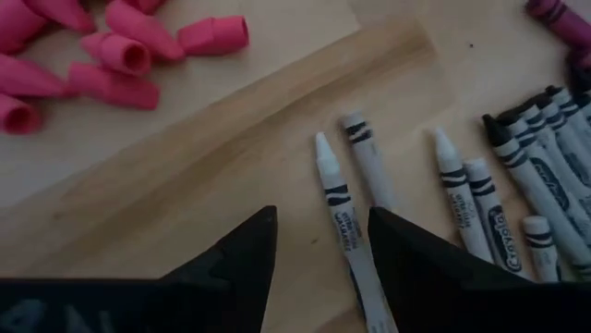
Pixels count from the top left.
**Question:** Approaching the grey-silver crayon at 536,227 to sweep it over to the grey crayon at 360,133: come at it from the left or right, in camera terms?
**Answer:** Right.

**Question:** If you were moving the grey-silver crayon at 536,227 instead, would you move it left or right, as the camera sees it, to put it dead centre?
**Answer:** Left.

